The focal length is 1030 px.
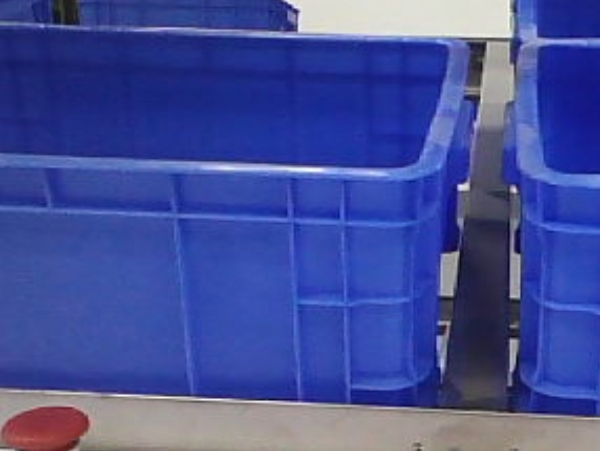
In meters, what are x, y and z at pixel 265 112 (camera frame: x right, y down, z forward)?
(-0.028, -0.093, 0.860)

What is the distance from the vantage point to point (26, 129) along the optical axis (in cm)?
90.4

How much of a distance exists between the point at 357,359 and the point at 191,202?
0.423 feet

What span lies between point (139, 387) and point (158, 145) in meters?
0.303

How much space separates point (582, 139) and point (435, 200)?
295 mm

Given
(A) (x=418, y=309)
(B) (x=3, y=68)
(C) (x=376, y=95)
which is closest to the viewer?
(A) (x=418, y=309)

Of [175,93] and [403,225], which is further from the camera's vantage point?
[175,93]

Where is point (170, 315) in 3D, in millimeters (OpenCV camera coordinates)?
(-73, 52, 605)

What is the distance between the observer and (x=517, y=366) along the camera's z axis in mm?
614

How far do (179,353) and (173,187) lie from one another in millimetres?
106

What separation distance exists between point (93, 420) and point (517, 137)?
0.982ft

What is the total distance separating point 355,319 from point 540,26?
1.975 ft

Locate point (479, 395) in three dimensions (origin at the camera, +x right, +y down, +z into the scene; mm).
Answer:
(104, 99, 592)

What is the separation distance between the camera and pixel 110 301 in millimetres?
610

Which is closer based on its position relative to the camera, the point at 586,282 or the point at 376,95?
the point at 586,282

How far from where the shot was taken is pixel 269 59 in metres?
0.846

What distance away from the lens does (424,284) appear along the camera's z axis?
1.906 feet

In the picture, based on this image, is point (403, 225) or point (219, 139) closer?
point (403, 225)

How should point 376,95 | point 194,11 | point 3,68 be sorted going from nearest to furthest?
point 376,95 → point 3,68 → point 194,11

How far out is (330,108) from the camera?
2.782ft

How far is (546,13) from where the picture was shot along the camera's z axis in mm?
1071

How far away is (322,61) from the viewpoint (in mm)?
837

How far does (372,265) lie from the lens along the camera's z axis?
0.565 meters
